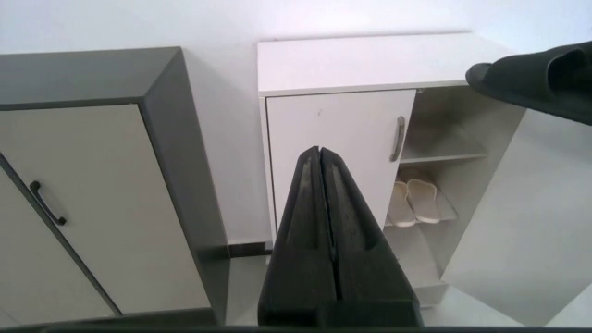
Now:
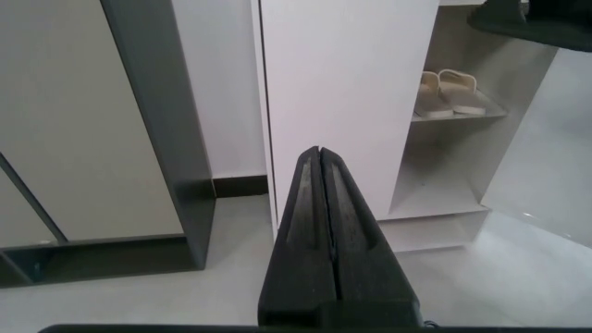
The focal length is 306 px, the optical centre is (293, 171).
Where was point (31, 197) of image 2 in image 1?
[102, 289]
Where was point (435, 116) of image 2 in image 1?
[401, 225]
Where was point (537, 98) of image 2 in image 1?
[473, 223]
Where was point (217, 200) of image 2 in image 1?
[232, 259]
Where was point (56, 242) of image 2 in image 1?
[114, 315]
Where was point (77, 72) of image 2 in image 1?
[147, 225]
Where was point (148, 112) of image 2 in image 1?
[192, 242]
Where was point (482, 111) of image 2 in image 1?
[437, 220]
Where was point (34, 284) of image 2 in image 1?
out of view
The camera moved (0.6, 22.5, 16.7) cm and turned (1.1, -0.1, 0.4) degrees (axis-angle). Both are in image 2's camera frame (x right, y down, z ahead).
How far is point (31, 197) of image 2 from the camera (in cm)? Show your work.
Same point in image 1: (102, 289)
Lens distortion: small
With the camera's turn undone = (102, 289) rotated by (-1.1, 0.1, -0.4) degrees = (102, 297)
Parallax in y = 297 - 197 = 100 px
Pixels from centre = 297 - 171 = 126 px
Depth = (focal length * move down - pixels from centre * move ahead) / parallax = (306 * 22.5 - 126 * 16.7) / 100 = (6885 - 2104.2) / 100 = 4780.8 / 100 = 47.8 cm
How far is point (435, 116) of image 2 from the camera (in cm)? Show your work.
Same point in image 1: (401, 225)
Lens distortion: small
With the camera's turn undone = (401, 225) rotated by (-1.1, 0.1, -0.4) degrees = (402, 230)
Parallax in y = 230 - 116 = 114 px
Pixels from centre = 230 - 171 = 59 px
Depth = (focal length * move down - pixels from centre * move ahead) / parallax = (306 * 22.5 - 59 * 16.7) / 114 = (6885 - 985.3) / 114 = 5899.7 / 114 = 51.8 cm
